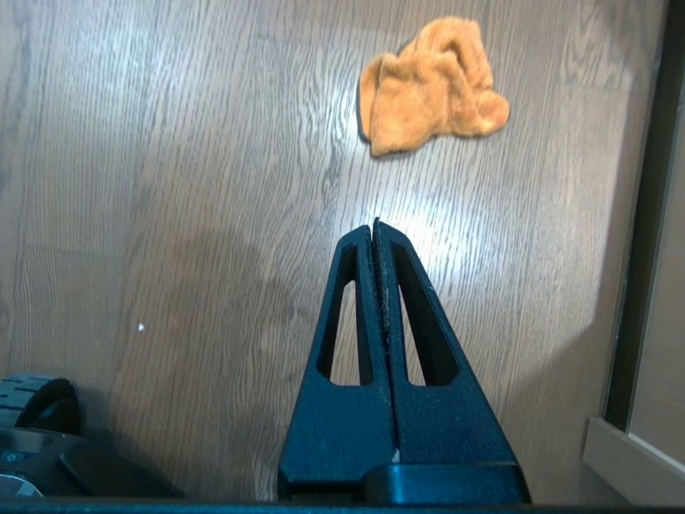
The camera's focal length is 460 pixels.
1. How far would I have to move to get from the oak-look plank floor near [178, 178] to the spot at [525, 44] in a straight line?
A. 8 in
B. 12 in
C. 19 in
C
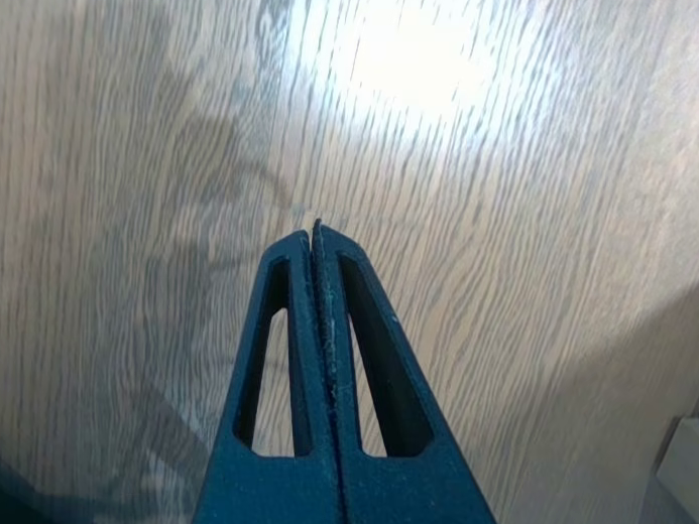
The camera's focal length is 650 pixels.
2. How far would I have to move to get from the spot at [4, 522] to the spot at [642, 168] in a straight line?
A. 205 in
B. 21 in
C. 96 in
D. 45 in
B
